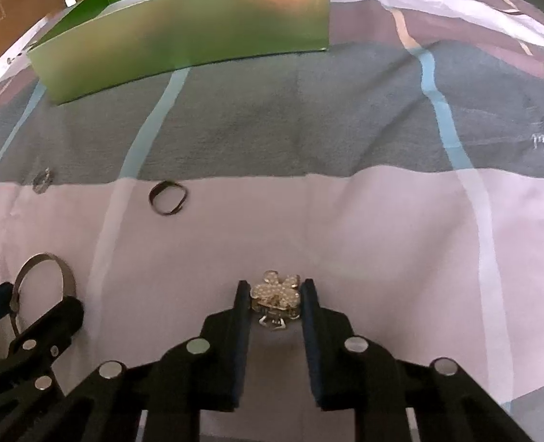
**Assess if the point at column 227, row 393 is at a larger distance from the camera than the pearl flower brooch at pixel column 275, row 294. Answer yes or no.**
No

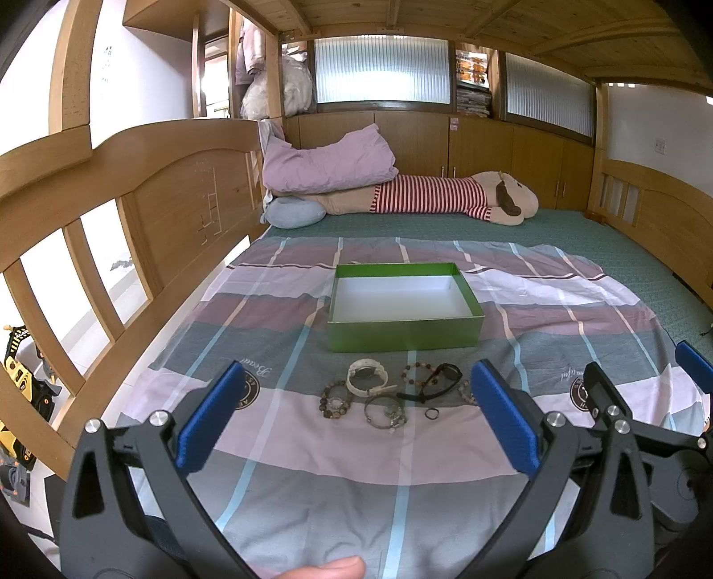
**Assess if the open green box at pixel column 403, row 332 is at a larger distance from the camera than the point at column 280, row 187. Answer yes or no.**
No

